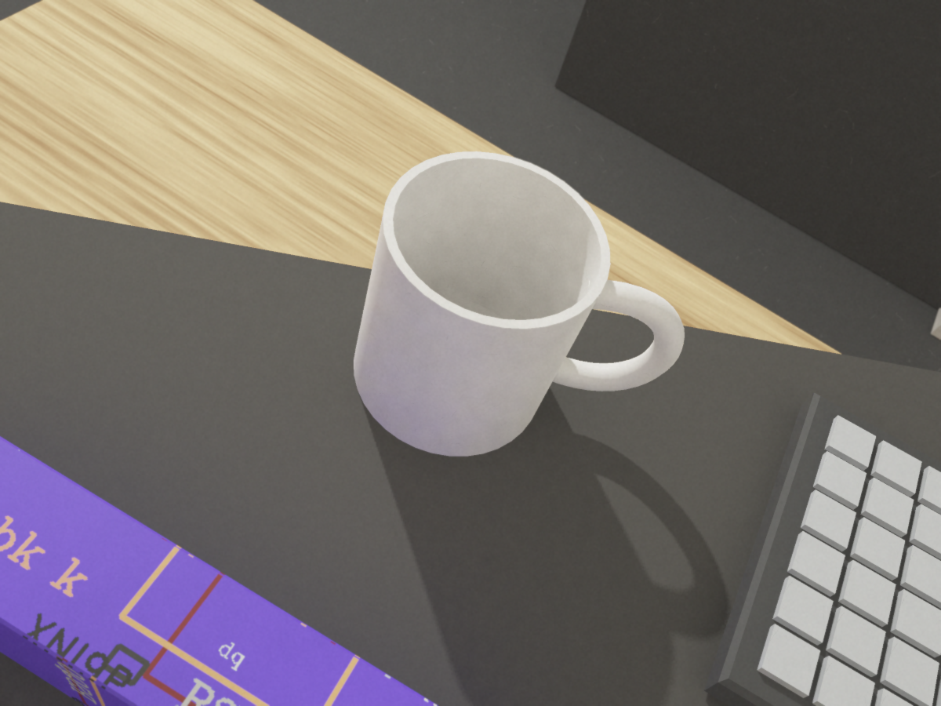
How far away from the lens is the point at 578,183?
58.87 inches

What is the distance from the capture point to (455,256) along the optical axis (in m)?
0.325

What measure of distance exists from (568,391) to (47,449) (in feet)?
0.597

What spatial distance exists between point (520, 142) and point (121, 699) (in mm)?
1403

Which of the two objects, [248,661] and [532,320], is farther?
[532,320]

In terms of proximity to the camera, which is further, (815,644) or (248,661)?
(815,644)

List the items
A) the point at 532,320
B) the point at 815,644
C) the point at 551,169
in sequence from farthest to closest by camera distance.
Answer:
the point at 551,169 > the point at 815,644 > the point at 532,320

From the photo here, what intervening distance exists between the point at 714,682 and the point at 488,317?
0.445 feet

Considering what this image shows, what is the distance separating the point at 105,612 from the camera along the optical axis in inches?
8.32

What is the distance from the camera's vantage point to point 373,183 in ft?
1.237

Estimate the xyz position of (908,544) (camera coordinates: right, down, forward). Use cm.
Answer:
(15.6, 6.8, 31.3)

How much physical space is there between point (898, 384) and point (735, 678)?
17.1cm

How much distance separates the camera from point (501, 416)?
0.292 metres

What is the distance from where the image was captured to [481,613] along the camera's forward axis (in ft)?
0.914

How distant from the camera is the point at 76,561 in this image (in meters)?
0.217

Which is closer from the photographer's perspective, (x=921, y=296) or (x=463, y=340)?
(x=463, y=340)

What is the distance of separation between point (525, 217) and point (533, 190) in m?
0.013

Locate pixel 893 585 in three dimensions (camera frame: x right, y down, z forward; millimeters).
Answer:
(144, 79, 299)

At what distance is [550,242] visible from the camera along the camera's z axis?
0.993 feet

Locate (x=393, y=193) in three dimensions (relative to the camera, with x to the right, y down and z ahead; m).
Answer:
(-0.024, -0.049, 0.268)

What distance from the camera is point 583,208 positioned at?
28.3 cm

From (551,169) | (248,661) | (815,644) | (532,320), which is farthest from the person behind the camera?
(551,169)

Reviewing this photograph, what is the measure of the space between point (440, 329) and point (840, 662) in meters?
0.168
